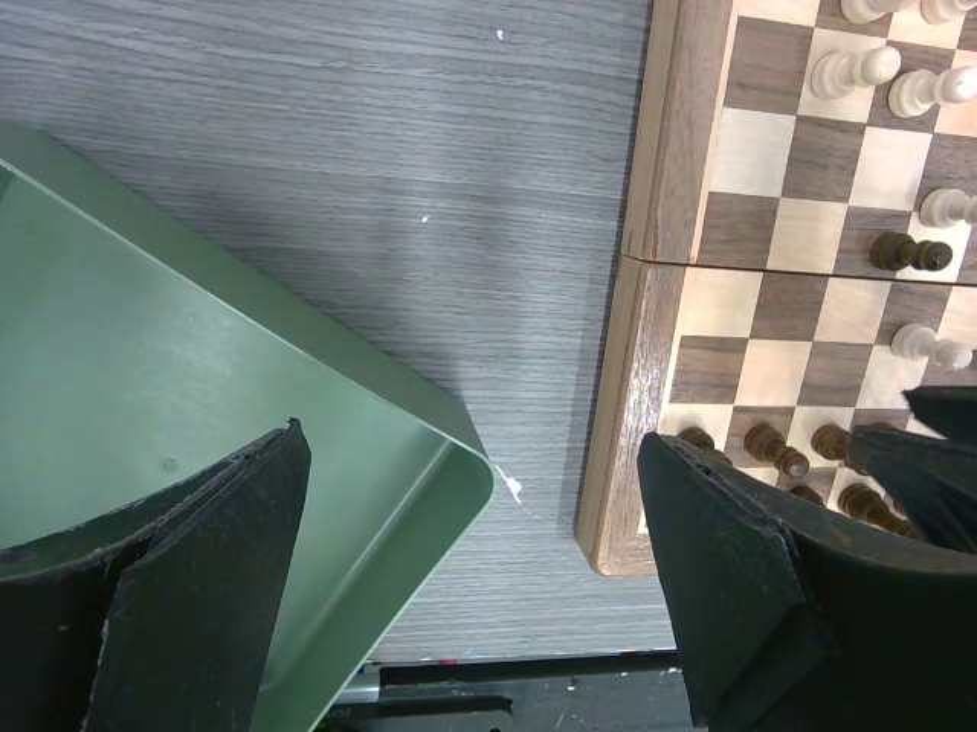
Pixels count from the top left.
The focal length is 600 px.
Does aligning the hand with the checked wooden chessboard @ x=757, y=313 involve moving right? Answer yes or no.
yes
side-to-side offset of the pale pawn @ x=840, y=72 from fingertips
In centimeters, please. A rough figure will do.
The arm's lateral step to align the jaws with the pale pawn @ x=840, y=72 is 13 cm to the right.
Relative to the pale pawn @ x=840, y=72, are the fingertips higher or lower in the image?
In the image, the fingertips appear lower than the pale pawn @ x=840, y=72.
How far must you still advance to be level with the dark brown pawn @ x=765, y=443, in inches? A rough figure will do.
The approach depth from the fingertips to the dark brown pawn @ x=765, y=443 is about 2 in.
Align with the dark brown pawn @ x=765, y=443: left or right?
To line up with the dark brown pawn @ x=765, y=443, the gripper must shift right.
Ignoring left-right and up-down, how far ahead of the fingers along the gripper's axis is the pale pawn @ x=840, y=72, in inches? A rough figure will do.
Measured along the approach axis, the fingertips are short of the pale pawn @ x=840, y=72 by 5 in.
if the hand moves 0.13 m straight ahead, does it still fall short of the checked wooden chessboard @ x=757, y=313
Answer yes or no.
no
